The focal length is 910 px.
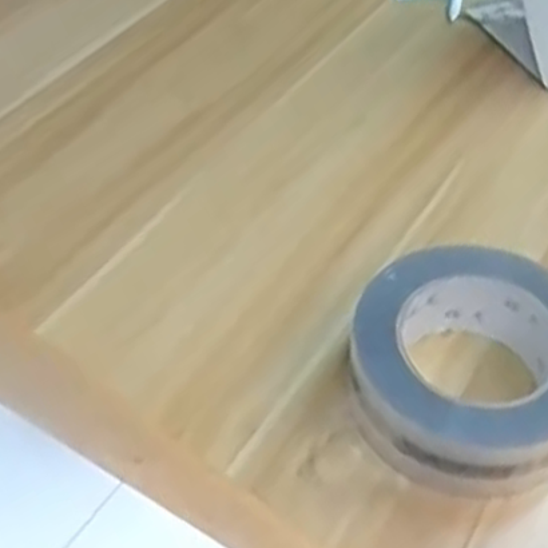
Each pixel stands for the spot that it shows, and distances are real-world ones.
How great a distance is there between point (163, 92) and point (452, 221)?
0.22 metres

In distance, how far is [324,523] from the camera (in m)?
0.42

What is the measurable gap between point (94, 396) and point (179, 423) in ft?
0.15

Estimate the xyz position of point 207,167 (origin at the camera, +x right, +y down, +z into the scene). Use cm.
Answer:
(-4.2, -6.8, 58.0)

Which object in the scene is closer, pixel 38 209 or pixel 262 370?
pixel 262 370

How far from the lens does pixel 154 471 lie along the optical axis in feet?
1.44

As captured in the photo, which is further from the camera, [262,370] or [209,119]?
[209,119]

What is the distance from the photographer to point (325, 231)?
1.795ft

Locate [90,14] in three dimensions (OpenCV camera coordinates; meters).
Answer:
(-0.136, -0.193, 0.679)

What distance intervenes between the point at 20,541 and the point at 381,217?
10.83 inches

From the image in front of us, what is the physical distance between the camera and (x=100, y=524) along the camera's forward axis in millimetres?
415

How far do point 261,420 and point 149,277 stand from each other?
11.4cm

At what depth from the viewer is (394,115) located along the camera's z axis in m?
0.62

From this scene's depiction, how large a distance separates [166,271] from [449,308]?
0.527 ft

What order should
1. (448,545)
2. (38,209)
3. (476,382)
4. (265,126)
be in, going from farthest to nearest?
(265,126)
(38,209)
(476,382)
(448,545)

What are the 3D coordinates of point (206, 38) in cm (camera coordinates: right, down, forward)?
(-4.9, -17.2, 66.3)

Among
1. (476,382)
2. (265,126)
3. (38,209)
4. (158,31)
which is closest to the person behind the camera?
(476,382)

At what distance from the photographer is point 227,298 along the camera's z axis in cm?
51.0

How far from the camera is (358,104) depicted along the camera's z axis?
2.056 feet

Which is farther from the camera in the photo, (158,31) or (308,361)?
(158,31)

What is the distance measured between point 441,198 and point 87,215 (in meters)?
0.22

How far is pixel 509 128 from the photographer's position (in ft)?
2.00

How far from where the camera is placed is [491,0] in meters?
0.71
